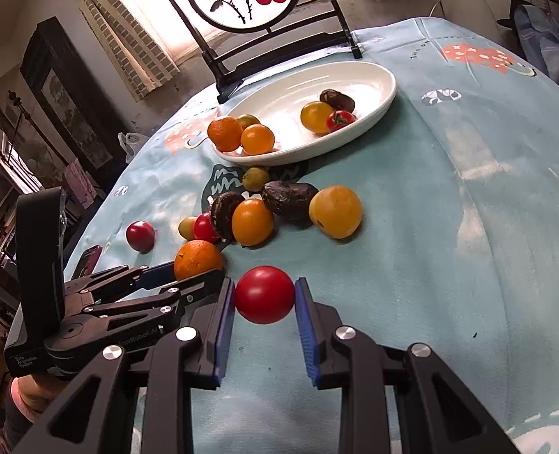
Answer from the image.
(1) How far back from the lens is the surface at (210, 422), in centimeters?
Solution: That's 12.2 cm.
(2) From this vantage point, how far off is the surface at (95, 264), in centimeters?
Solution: Approximately 35.2 cm.
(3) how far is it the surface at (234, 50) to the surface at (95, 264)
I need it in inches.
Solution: I'd say 22.5 in.
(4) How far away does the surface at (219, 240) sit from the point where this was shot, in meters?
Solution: Estimated at 0.241 m.
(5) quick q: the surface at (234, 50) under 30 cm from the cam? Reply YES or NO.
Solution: NO
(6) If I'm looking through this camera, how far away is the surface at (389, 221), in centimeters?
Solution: I'd estimate 17.2 cm.
